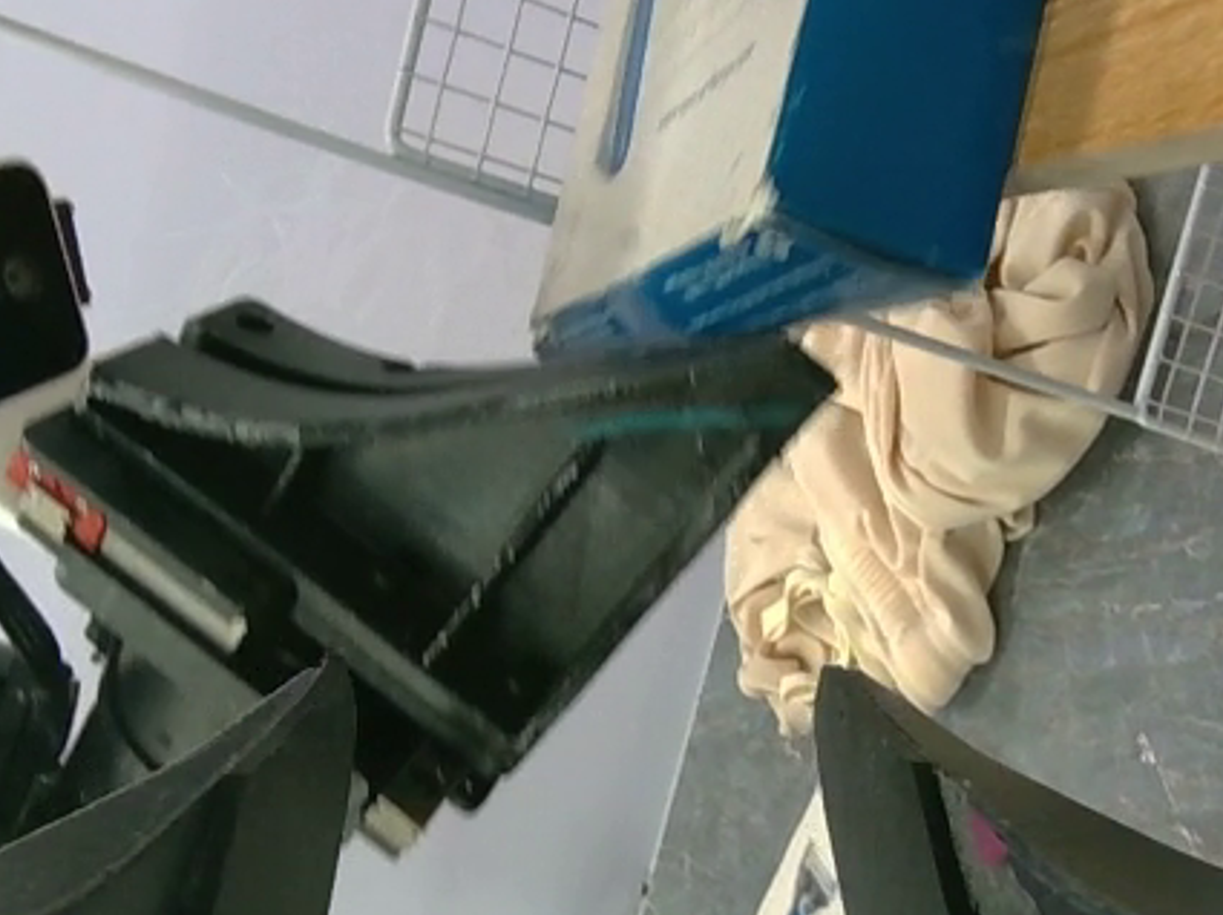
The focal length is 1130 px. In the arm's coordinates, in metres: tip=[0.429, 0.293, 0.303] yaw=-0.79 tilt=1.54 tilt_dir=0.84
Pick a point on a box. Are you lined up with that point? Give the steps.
Box: at (807, 93)
Spot straight below the gripper: right of the picture
Error right in the picture: about 0.063 m (measured parallel to the ground, though from here the point appears left of the landing spot)
Error up in the picture: about 0.048 m
Picture right, in the arm's axes = (cos(yaw), sin(yaw)) = (cos(-0.79), sin(-0.79)) = (0.704, -0.710)
Picture up, in the arm's axes = (-sin(yaw), cos(yaw)) = (0.710, 0.704)
Move = error right * picture right + error up * picture up = 0.063 * (0.704, -0.710) + 0.048 * (0.710, 0.704) = (0.078, -0.011) m
Goal = tip + move = (0.429, 0.293) + (0.078, -0.011) = (0.507, 0.282) m
Length of the move = sqrt(0.078^2 + (-0.011)^2) = 0.079 m
Lined up (within 0.02 m)? 0.079 >= 0.02, so no
